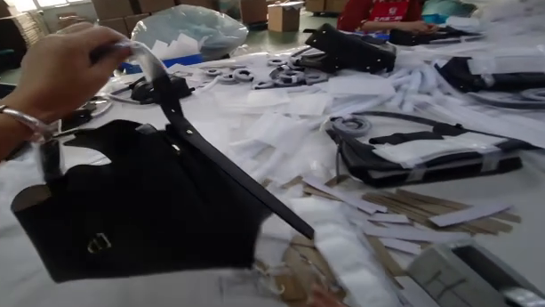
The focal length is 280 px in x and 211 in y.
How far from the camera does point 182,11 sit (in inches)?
87.87

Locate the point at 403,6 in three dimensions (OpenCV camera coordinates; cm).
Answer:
(73.4, -112.6, 174.4)

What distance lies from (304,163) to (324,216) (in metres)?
0.171

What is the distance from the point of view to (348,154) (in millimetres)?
728

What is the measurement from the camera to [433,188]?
710 millimetres

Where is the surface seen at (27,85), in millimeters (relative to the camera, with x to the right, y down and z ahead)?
(-188, -66, 164)

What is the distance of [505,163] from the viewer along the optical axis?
0.761 metres

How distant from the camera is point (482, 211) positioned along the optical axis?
668 millimetres

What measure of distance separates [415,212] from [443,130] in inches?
12.68

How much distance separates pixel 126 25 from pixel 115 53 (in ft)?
13.788

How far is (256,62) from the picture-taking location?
4.465 feet

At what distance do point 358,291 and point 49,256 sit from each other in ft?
1.377

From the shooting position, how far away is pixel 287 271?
50.8 cm

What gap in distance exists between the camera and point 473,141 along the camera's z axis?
0.753 m

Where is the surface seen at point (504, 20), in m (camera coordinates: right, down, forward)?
(1.249, -1.012, 1.897)

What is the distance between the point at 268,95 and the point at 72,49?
0.887 metres

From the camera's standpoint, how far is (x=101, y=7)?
105.64 inches
